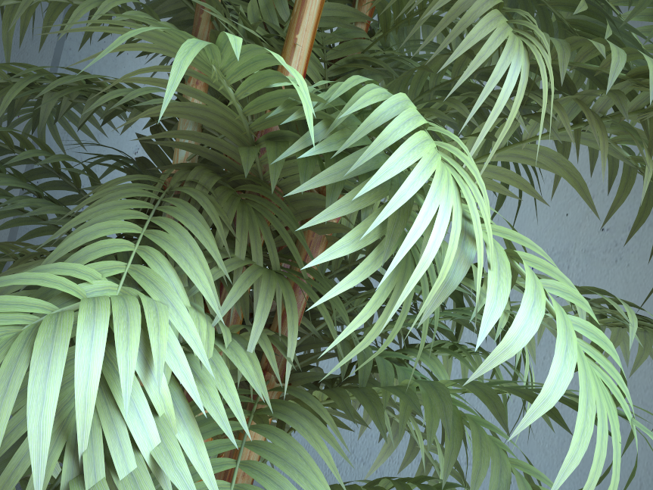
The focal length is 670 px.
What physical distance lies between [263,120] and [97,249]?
0.16 meters

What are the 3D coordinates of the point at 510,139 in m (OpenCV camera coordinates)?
(0.21, -0.12, 0.77)

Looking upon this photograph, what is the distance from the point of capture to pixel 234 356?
1.33 feet

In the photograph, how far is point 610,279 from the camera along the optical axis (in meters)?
1.50

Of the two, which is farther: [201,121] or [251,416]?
[201,121]

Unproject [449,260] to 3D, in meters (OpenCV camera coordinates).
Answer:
(0.07, 0.01, 0.38)

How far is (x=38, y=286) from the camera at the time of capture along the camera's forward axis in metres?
0.43

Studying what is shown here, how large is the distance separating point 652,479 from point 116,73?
186 centimetres

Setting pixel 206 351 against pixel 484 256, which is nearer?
pixel 206 351

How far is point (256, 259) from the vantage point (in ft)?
1.60

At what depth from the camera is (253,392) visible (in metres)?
0.54

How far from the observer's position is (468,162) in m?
0.41

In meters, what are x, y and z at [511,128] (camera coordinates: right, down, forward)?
(0.16, -0.10, 0.59)

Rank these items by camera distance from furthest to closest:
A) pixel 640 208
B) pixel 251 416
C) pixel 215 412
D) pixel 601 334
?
pixel 640 208 → pixel 251 416 → pixel 601 334 → pixel 215 412

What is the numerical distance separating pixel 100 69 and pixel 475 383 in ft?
6.59

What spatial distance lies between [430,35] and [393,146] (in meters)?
0.09

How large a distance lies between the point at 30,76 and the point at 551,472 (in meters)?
1.33

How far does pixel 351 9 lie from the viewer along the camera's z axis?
26.3 inches

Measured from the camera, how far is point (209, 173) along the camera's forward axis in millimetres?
545

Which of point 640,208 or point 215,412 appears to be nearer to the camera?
point 215,412

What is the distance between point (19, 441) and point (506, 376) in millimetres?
1363

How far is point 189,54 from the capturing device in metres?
0.35

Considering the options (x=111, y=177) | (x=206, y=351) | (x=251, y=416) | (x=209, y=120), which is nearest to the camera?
(x=206, y=351)
